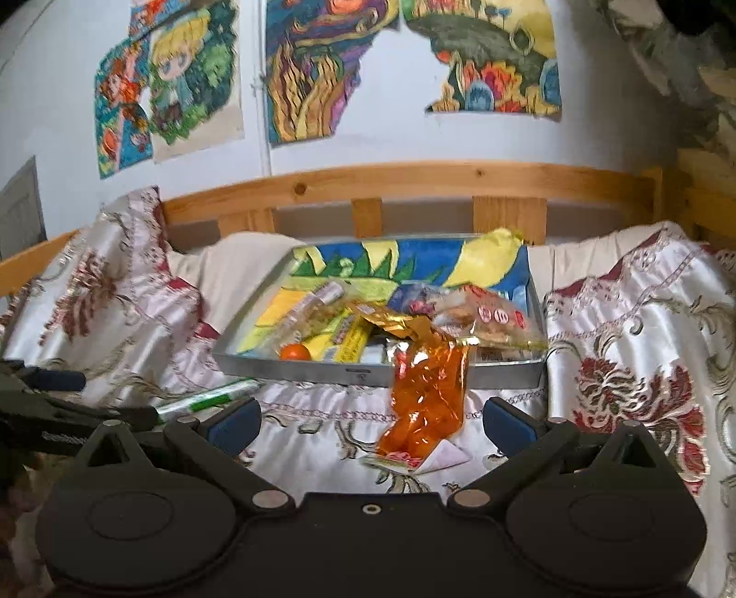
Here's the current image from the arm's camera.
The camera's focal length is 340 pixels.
**If the image were mistakenly rotated a full 360 degrees, which side of centre would the grey metal tray at pixel column 520, row 372 land on, right or left?**
right

**Which side border of the image, right or left, has less space between it and the wooden headboard at pixel column 509, row 194?**
right

**The grey metal tray at pixel column 520, row 372 would vanish from the frame earliest under a pan in which direction, left or right?**
left

